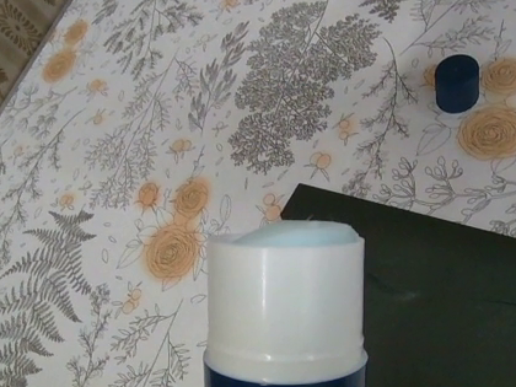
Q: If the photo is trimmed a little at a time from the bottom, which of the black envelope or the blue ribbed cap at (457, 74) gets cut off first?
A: the black envelope
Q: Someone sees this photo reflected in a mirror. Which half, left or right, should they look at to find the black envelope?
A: left
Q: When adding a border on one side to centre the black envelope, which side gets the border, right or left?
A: right
